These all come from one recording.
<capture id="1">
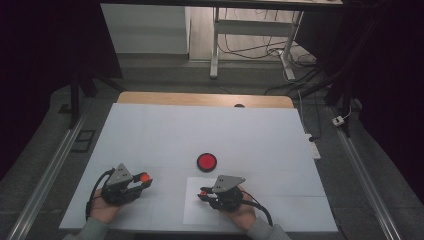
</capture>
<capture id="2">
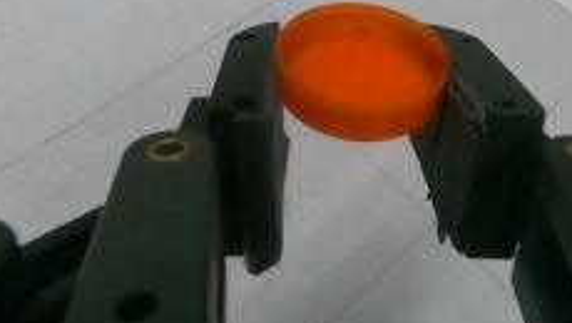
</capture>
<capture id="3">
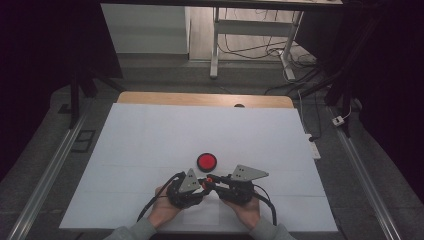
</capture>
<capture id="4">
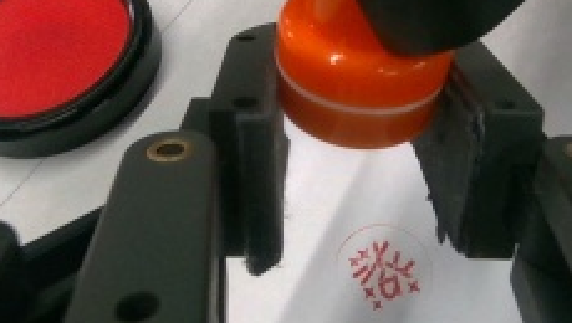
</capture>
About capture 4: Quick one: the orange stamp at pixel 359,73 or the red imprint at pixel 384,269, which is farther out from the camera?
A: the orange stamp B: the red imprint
B
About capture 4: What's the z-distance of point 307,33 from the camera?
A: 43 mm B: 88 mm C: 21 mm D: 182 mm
B
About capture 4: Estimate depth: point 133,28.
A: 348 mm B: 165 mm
B
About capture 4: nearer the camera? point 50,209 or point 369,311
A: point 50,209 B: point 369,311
B
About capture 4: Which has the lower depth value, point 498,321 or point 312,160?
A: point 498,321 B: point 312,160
A
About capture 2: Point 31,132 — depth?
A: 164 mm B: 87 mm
A
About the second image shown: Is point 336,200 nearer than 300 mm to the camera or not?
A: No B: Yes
B
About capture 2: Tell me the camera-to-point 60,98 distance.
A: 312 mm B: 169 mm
B
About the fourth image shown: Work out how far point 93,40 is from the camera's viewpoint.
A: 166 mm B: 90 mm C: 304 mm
A
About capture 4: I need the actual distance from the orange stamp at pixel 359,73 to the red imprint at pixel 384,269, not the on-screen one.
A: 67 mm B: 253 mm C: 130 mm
A
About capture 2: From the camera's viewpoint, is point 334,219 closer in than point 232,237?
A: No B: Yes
A
